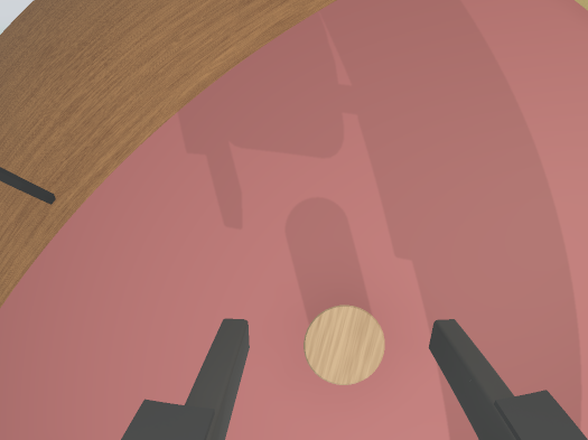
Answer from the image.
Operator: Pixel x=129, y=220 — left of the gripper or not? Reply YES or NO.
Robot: YES
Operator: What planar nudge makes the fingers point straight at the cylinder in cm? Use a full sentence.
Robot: To point right at the cylinder, I need to shift 0.1 cm right and 0.3 cm down.
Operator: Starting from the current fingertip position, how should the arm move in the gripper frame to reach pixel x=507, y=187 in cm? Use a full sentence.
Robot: To bring the fingertips to pixel x=507, y=187, the gripper must move 11.1 cm right, 6.0 cm up and 6.3 cm forward.
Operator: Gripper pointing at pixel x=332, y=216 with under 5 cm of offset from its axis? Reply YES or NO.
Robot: YES
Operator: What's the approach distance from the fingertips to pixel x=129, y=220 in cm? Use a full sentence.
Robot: Measured along the approach axis, the fingertips are short of pixel x=129, y=220 by 8.6 cm.
